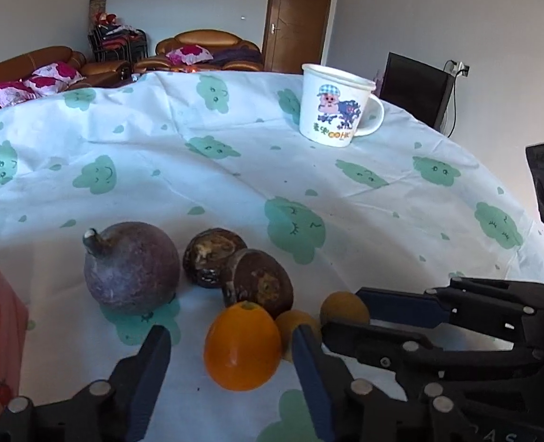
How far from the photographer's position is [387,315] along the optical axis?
0.15 m

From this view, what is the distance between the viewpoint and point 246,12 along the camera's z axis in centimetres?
333.6

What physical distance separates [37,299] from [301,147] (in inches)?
12.30

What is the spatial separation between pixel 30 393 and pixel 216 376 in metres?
0.10

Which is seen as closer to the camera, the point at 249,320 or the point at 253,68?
the point at 249,320

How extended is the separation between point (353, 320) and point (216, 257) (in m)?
0.08

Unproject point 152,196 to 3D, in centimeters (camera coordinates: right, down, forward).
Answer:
(-9.6, -2.1, 22.0)

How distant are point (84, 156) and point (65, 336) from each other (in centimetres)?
21.5

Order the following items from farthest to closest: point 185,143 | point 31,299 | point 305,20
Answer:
point 305,20 → point 185,143 → point 31,299

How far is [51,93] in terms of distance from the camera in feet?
5.73

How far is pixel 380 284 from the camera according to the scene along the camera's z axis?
0.18m

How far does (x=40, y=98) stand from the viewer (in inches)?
9.77

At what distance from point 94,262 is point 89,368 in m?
0.05

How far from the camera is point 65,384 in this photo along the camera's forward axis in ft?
0.31

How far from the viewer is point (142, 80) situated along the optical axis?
321mm

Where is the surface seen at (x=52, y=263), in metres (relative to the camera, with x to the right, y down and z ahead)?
(-0.143, 0.023, 0.148)

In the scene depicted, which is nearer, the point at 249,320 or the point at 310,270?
the point at 249,320

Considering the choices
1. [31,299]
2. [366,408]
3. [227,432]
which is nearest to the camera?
[366,408]

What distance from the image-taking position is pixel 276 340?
0.365 ft

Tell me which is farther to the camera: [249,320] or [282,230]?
[282,230]

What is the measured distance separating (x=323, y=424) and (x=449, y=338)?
0.465 feet

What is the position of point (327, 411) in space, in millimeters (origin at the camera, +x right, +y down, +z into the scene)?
(18, 53, 68)

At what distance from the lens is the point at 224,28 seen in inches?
135.39
